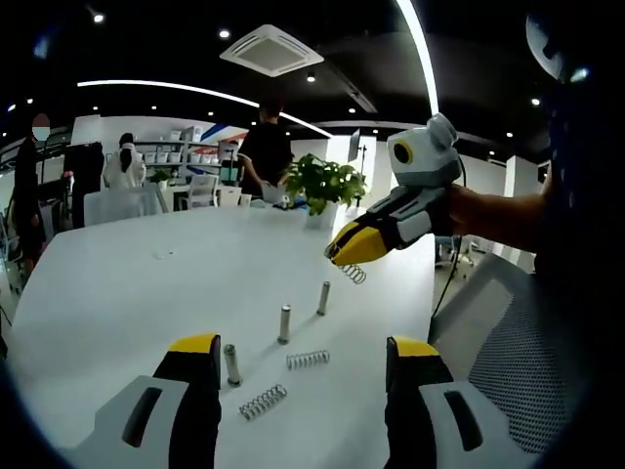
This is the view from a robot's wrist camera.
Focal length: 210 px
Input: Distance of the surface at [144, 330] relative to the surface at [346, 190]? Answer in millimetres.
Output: 833 millimetres
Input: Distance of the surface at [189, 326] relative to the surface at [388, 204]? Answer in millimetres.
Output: 308 millimetres
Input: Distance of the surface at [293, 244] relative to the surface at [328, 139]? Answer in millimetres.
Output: 5664 millimetres
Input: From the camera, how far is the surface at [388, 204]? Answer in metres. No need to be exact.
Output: 0.22 metres
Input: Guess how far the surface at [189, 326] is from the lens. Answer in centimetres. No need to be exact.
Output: 24 centimetres
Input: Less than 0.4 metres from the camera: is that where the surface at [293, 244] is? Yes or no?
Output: No
